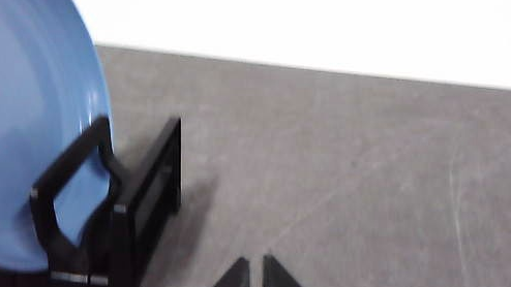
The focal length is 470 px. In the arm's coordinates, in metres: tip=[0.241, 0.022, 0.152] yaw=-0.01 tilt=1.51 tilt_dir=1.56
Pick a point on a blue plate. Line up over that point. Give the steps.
Blue plate: at (10, 85)
Going straight down, the gripper lands: below the image
Offset right in the image ≈ -0.155 m
Offset up in the image ≈ 0.192 m
Image right, in the arm's axes = (cos(yaw), sin(yaw)) = (cos(-0.01), sin(-0.01)) = (1.000, -0.010)
Image up, in the arm's axes = (-sin(yaw), cos(yaw)) = (0.010, 1.000)
Move = offset right * image right + offset up * image up = -0.155 * (1.000, -0.010) + 0.192 * (0.010, 1.000) = (-0.153, 0.194) m
Goal = tip + move = (0.241, 0.022) + (-0.153, 0.194) = (0.088, 0.216) m
Length of the move = sqrt((-0.153)^2 + 0.194^2) = 0.247 m
Lined up already (within 0.02 m)? 0.247 >= 0.02, so no
